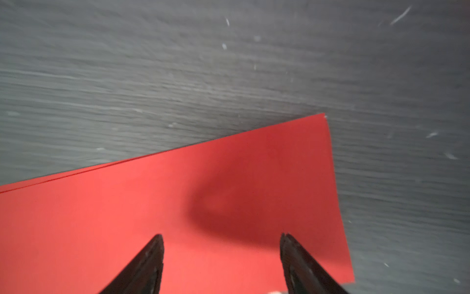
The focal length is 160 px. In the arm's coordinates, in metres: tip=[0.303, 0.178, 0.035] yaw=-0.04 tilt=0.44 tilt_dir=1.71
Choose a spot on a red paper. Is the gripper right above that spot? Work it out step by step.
Red paper: pixel (222, 193)
Spot straight below the gripper: (230, 224)
Error right in the image ≈ -0.005 m
Error up in the image ≈ 0.021 m
Image right, in the arm's axes = (cos(yaw), sin(yaw)) = (cos(-0.04), sin(-0.04)) = (0.999, -0.040)
Image up, in the arm's axes = (-sin(yaw), cos(yaw)) = (0.040, 0.999)
Move = error right × image right + error up × image up = -0.005 × (0.999, -0.040) + 0.021 × (0.040, 0.999) = (-0.004, 0.021) m
New position = tip + move = (0.303, 0.178) + (-0.004, 0.021) = (0.299, 0.199) m
Length of the move = √((-0.004)² + 0.021²) = 0.021 m
Lined up (within 0.02 m)? 0.021 ≥ 0.02, so no
